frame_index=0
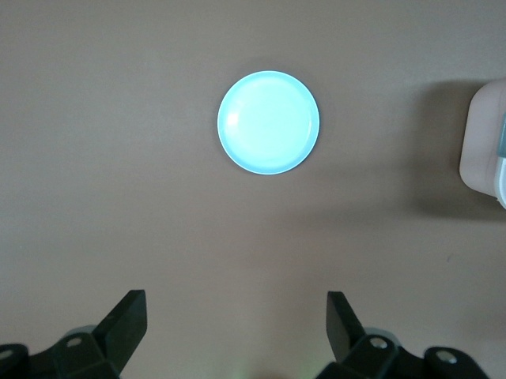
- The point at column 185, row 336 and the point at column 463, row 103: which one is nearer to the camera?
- The point at column 463, row 103 is nearer.
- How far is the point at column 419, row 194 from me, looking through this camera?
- Roughly 0.588 metres from the viewpoint.
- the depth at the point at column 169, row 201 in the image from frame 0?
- The depth is 0.612 metres.
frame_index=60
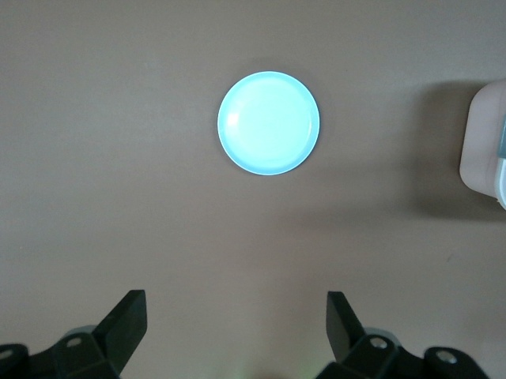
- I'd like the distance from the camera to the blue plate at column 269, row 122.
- Roughly 0.574 metres.
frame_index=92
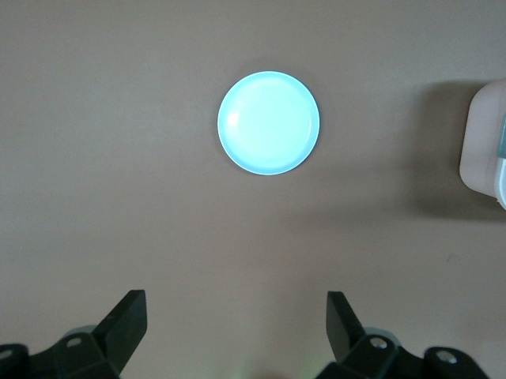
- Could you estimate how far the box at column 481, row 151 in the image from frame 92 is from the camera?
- About 0.490 metres from the camera.
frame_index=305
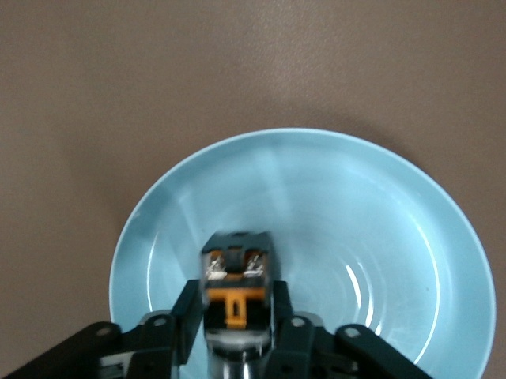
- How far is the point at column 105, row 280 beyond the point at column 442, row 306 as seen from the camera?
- My estimate is 0.026 metres.
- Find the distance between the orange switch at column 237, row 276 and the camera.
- The depth is 0.132 metres.
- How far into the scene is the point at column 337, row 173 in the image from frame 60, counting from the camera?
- 0.588 metres, roughly.
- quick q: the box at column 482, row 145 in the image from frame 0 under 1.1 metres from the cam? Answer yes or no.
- Yes.
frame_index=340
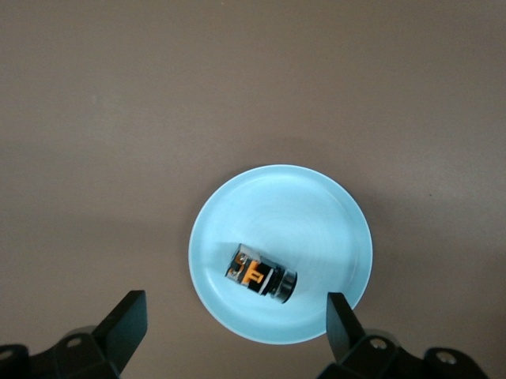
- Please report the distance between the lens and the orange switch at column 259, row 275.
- About 0.295 metres.
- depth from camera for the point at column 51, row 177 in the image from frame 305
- Estimated at 0.170 metres.
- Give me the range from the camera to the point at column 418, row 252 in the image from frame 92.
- Around 0.609 metres.
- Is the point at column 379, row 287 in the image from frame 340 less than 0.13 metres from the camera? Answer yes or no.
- No.
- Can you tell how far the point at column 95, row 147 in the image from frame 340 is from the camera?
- Roughly 0.324 metres from the viewpoint.
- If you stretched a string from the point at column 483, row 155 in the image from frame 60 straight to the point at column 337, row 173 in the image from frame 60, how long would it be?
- That's roughly 0.232 metres.
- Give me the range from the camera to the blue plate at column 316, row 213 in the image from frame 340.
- Maybe 0.322 metres.
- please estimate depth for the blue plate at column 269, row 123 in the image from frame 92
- Maybe 0.574 metres.
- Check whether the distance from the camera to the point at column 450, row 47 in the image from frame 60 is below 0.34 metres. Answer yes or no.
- No.
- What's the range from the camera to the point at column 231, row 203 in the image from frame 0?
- Close to 0.607 metres.
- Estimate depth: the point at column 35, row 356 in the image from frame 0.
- Estimated at 0.105 metres.
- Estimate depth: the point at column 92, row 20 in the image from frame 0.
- 0.558 metres.
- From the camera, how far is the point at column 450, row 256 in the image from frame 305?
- Depth: 0.146 metres.
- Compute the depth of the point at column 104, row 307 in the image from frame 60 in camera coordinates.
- About 0.660 metres from the camera.
